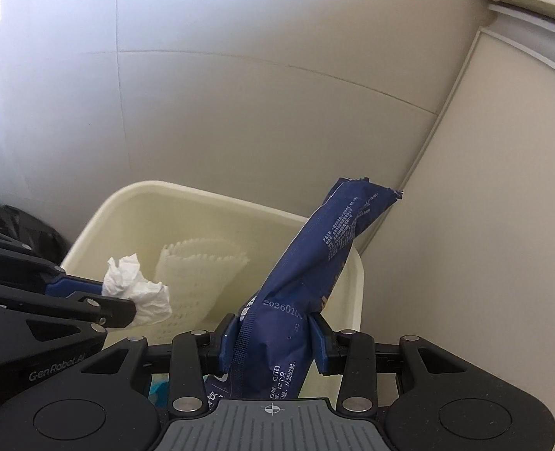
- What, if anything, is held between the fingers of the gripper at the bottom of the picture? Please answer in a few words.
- A dark blue wrapper
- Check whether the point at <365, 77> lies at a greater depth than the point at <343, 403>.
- Yes.
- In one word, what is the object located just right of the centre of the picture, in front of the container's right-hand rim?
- Wrapper
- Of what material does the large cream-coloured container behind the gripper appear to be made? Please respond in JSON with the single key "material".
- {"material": "plastic"}
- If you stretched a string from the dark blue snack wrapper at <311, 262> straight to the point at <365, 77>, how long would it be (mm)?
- 206 mm.
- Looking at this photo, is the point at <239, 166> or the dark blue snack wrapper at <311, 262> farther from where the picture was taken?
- The point at <239, 166>.
